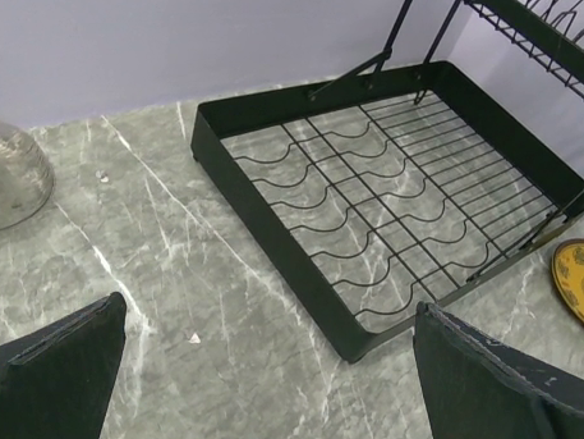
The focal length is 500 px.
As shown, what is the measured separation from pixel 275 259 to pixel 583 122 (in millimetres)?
543

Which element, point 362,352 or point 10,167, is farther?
point 10,167

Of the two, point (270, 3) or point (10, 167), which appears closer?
point (10, 167)

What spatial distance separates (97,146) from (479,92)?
496 millimetres

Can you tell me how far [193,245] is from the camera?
48.0 cm

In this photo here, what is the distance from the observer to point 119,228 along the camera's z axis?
18.47 inches

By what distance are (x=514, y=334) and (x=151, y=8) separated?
498mm

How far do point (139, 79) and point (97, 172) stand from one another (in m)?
0.12

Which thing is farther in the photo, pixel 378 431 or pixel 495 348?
pixel 378 431

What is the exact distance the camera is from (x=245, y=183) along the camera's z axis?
454 mm

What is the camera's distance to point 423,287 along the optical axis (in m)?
0.50

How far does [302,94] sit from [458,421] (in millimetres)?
512

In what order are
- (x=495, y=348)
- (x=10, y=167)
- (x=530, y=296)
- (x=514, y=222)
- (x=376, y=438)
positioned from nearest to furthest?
(x=495, y=348), (x=376, y=438), (x=10, y=167), (x=530, y=296), (x=514, y=222)

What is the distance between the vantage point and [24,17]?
448 mm

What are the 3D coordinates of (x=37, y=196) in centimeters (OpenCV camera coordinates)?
(-23.9, -2.1, 46.7)

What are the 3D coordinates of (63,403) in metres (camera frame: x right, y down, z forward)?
(-0.051, 0.041, 0.107)

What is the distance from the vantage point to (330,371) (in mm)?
431

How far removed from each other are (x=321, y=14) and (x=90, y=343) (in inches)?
23.94

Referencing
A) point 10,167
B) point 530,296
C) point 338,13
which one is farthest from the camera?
point 338,13

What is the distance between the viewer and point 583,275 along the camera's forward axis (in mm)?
599

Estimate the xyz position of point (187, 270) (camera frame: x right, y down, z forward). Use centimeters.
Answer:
(-9.7, 4.7, 45.9)

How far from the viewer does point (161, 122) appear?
580 mm

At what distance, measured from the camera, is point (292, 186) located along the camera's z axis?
1.780ft
